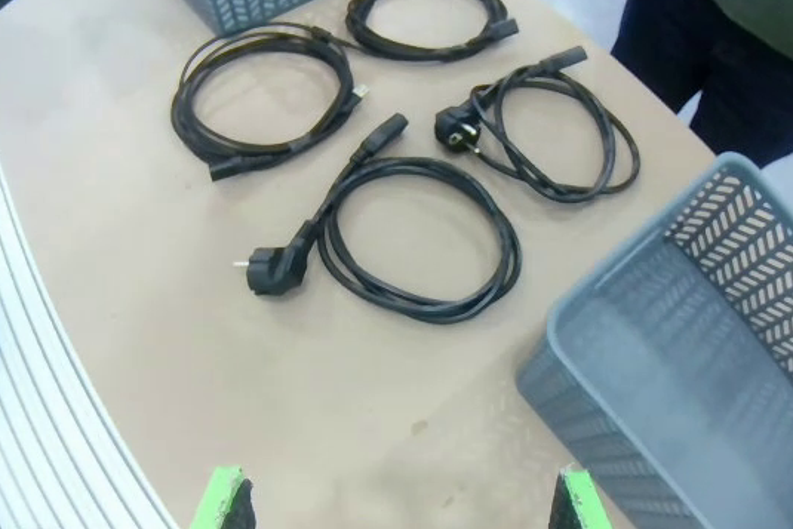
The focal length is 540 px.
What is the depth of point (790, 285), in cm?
37.3
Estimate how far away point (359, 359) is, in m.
0.398
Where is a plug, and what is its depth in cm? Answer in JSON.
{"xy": [276, 268], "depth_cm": 37.7}
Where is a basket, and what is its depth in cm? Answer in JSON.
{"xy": [713, 374], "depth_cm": 42.3}
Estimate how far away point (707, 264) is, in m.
0.438
